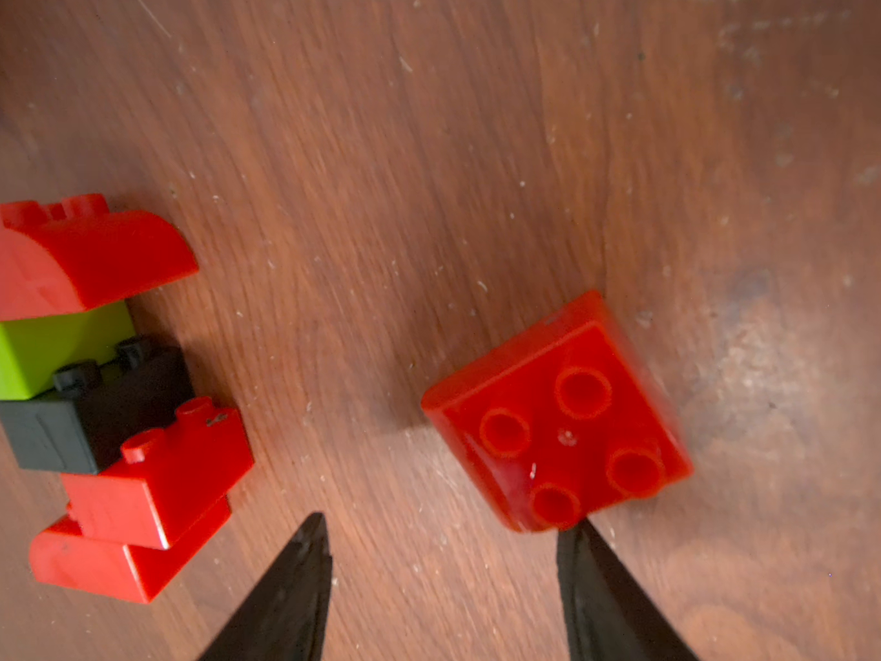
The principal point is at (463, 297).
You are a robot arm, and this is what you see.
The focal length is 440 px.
Q: What move, in centimeters along the camera axes (x forward, y left, z up), would bring the gripper's fingertips exactly to the assembly?
A: (1.3, 9.0, 2.7)
